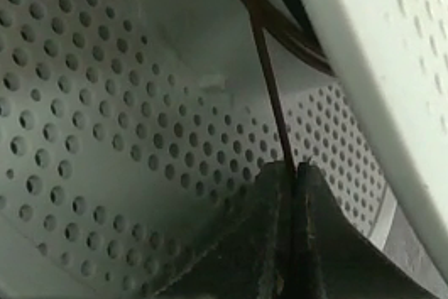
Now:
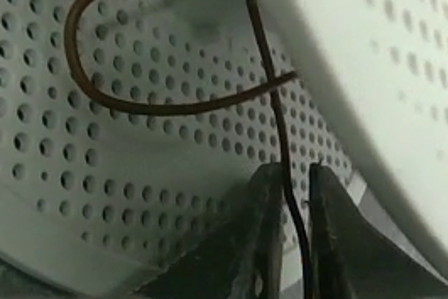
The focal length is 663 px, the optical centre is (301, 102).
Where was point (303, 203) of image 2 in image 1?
hidden
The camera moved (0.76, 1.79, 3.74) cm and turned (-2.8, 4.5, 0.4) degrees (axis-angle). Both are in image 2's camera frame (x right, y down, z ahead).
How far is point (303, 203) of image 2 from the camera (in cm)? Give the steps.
Same point in image 1: hidden, so can't triangulate
Depth by eye ≈ 17.1 cm
